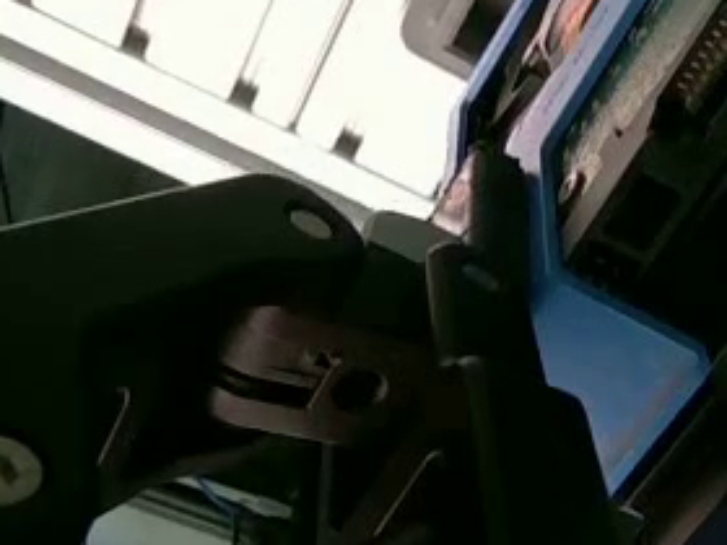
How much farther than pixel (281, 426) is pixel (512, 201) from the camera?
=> Roughly 3.6cm.
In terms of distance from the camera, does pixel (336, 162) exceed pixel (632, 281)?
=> Yes.
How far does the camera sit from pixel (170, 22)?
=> Roughly 36.7cm.
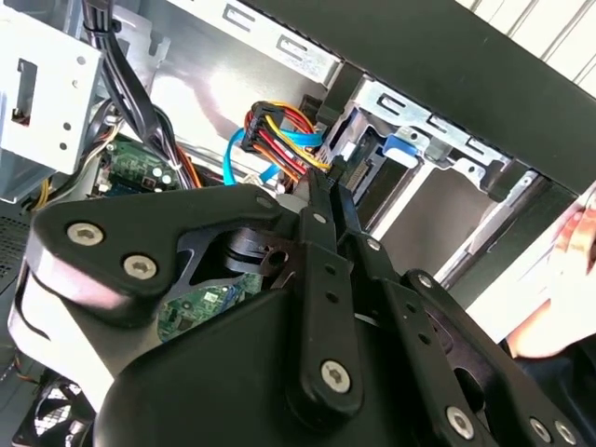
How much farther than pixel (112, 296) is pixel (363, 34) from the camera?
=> Roughly 7.2cm.
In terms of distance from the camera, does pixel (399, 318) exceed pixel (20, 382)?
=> No.
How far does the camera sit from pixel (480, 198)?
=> Roughly 21.5cm.
